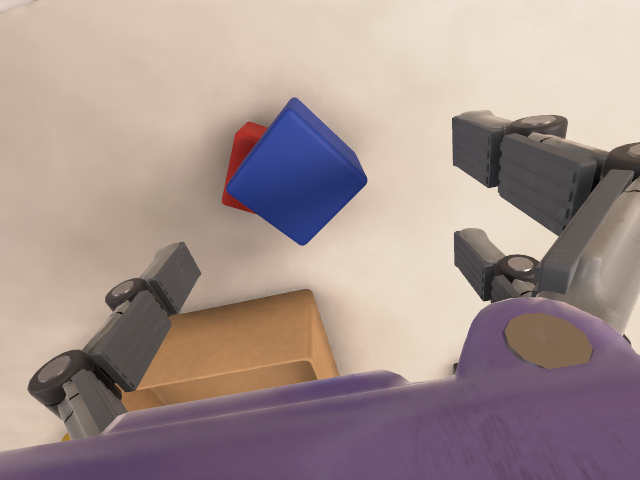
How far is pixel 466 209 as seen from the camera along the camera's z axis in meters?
0.252

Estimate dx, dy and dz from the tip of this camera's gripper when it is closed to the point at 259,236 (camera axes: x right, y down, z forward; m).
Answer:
(-0.050, 0.002, 0.113)

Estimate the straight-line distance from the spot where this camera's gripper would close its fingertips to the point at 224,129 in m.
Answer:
0.120

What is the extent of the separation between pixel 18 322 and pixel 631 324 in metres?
0.636

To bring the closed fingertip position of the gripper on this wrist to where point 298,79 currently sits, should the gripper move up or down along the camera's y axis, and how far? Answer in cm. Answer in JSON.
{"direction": "up", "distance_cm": 10.1}

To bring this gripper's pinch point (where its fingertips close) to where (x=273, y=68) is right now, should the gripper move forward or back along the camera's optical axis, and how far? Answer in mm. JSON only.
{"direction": "forward", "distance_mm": 50}

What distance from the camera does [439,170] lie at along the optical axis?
235 millimetres

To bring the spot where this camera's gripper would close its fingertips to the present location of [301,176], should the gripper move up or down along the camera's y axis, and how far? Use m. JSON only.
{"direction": "up", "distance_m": 0.024}

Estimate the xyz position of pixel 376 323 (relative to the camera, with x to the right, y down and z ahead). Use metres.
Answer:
(0.059, 0.087, 0.317)

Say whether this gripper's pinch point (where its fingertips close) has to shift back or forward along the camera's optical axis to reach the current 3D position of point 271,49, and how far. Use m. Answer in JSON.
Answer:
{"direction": "forward", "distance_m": 0.045}

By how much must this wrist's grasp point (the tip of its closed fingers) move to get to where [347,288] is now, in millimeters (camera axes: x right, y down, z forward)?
(28, 51, 145)

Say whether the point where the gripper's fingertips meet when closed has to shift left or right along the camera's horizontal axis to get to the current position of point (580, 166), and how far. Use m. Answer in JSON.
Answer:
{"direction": "right", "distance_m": 0.057}

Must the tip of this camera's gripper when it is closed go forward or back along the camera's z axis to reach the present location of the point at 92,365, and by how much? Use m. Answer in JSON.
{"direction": "back", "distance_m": 0.053}

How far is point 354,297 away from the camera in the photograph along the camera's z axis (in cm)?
29.8

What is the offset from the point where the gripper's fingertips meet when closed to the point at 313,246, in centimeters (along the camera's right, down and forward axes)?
(-0.4, 1.1, 12.0)

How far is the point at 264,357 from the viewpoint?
0.230m

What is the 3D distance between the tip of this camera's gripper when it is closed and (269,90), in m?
0.115

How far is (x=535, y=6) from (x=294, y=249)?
23.0cm

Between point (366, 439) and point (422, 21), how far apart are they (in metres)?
0.227

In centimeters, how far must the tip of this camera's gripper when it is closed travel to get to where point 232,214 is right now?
12.5
